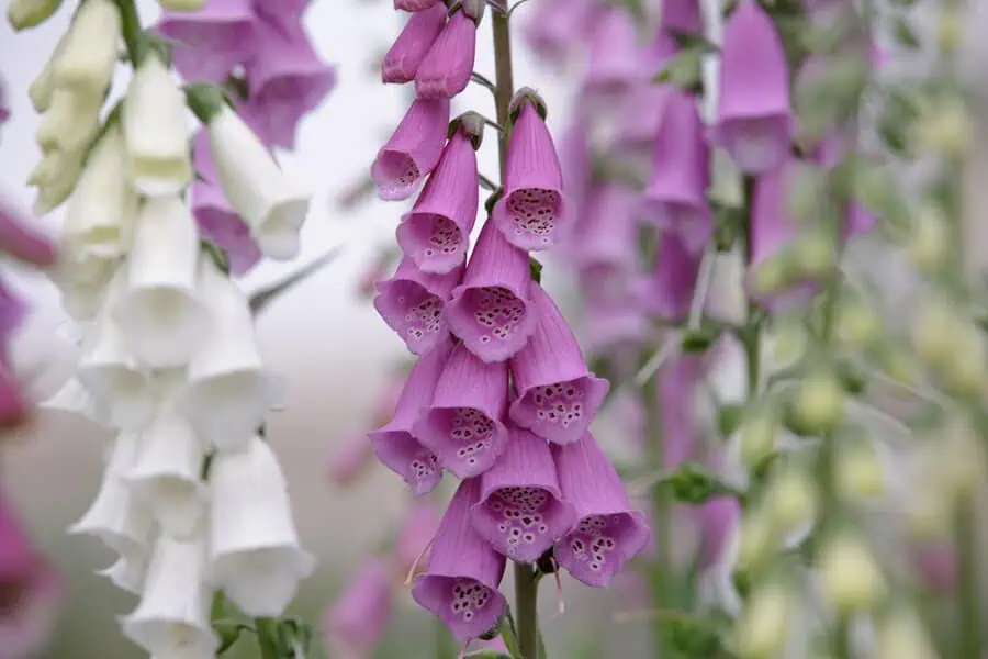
Am I right that the drooping flower bell at (462,572) is closer to the camera than the purple foxglove flower at (681,174), or not? Answer yes or no. -> yes
What's the camera's distance to the tubular bell-shaped flower at (255,533)? -> roughly 48 cm
what depth is the white foxglove flower at (227,368) at -> roughly 47 cm
What distance separates the surface at (243,543) from the camera? -> roughly 48 cm
I want to know how far the white foxglove flower at (227,368) is from the tubular bell-shaped flower at (255,533). -> roughly 4 cm
Which of the two, the surface at (434,227) or the surface at (206,54), is further from the camera? -> the surface at (206,54)
Find the distance between the purple foxglove flower at (681,174) and the drooping flower bell at (462,572). -> roughly 24 cm
